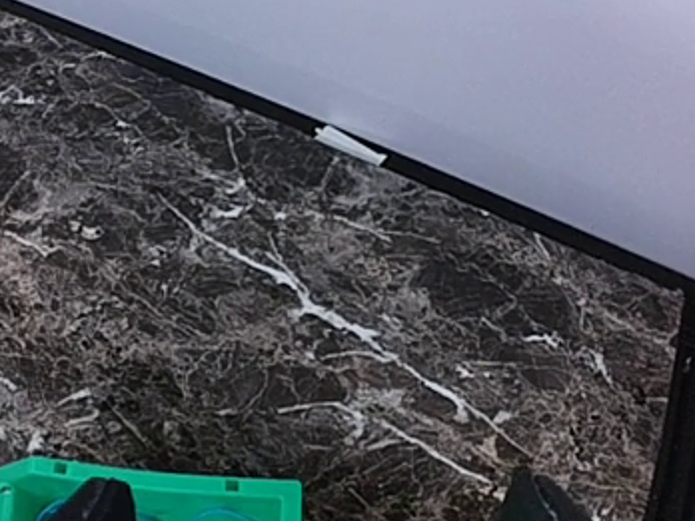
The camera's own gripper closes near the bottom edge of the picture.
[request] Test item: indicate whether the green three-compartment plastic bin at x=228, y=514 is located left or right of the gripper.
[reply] Left
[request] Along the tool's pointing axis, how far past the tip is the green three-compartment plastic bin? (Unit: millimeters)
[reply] About 166 millimetres
